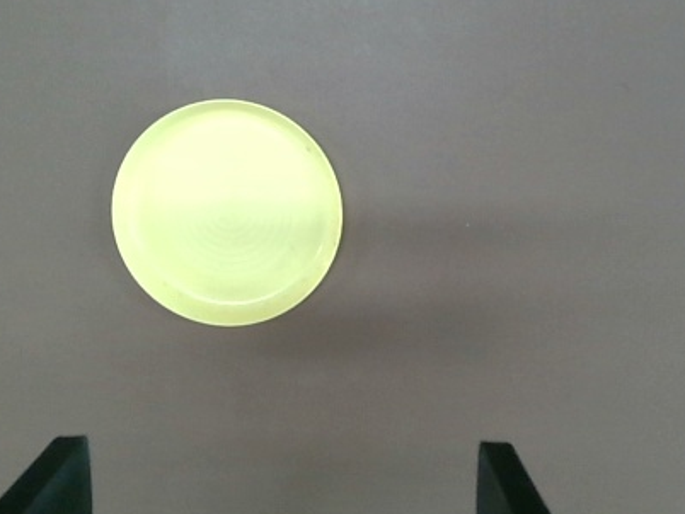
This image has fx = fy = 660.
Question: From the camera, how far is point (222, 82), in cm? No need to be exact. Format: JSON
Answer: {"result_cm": 52}

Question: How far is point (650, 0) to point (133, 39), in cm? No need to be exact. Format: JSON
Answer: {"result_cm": 42}

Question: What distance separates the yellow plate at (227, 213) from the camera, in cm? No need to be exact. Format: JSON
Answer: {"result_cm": 54}

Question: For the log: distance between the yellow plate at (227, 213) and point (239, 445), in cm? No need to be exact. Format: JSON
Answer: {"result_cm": 21}

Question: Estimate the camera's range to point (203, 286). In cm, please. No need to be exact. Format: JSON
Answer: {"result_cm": 56}

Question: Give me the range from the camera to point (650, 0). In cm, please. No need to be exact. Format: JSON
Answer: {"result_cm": 52}

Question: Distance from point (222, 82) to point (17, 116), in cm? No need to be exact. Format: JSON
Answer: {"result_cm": 17}

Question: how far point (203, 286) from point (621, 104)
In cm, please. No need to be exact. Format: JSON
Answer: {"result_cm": 38}

